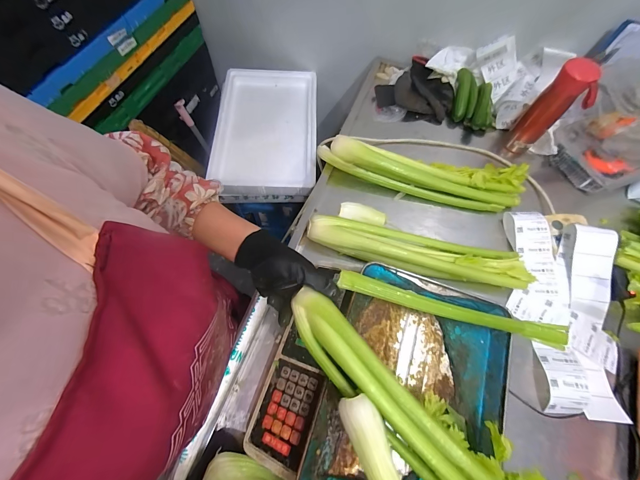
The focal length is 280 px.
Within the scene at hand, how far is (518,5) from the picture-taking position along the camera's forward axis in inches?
33.48

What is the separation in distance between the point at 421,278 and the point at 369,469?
260mm

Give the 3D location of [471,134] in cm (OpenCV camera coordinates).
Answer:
(39.5, -27.5, 73.3)

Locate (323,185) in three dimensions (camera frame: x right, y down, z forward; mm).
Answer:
(7, -128, 657)

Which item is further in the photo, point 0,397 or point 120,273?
point 120,273

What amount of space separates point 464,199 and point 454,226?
0.209 feet

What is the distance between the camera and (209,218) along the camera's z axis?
14.61 inches

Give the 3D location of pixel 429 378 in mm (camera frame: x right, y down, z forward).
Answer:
(156, 198, 400)

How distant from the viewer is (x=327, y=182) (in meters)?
0.660

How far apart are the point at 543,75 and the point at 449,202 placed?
0.419 meters

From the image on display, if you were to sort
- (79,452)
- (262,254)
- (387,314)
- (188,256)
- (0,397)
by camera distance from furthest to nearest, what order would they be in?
(387,314)
(262,254)
(188,256)
(79,452)
(0,397)

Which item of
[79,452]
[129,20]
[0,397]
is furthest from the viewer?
[129,20]

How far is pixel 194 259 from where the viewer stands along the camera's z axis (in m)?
0.272

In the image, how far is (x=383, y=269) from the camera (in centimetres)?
45.1

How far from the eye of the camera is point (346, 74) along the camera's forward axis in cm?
126.3

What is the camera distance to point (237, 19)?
1.031m

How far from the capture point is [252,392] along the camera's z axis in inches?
18.54

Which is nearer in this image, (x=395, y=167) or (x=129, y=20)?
(x=395, y=167)

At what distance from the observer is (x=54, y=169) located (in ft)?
0.636

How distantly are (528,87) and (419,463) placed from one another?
0.781 metres

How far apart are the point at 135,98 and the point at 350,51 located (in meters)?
0.819

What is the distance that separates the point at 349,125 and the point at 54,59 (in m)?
0.644

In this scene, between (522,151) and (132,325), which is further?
(522,151)
